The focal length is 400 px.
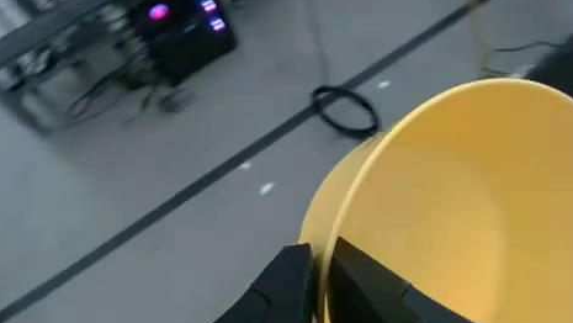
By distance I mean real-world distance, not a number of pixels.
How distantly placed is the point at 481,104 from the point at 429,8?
2.171 metres

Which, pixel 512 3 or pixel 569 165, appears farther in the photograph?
pixel 512 3

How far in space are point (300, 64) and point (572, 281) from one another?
1.982 metres

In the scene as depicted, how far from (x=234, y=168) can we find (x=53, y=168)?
108.8 centimetres

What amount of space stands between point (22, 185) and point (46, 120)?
505 mm

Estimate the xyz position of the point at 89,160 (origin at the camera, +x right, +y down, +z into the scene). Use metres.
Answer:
(-1.030, -0.003, 2.053)

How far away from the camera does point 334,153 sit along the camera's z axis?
163.6cm

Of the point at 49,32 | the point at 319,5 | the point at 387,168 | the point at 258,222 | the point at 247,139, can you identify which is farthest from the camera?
the point at 319,5

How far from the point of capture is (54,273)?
5.378ft

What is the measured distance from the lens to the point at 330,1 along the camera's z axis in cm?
235.5

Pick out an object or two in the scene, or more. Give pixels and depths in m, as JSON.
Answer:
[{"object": "yellow mini bowl", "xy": [495, 212], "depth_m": 0.162}]

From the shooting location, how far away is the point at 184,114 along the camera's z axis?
207.3 cm

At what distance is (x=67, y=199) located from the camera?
1920 millimetres

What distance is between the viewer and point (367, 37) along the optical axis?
2.052 metres

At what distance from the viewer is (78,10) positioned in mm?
2092

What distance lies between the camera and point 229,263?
4.749 ft

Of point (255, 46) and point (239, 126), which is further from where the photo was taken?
point (255, 46)

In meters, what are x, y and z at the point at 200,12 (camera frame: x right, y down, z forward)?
(-0.480, -0.821, 2.234)
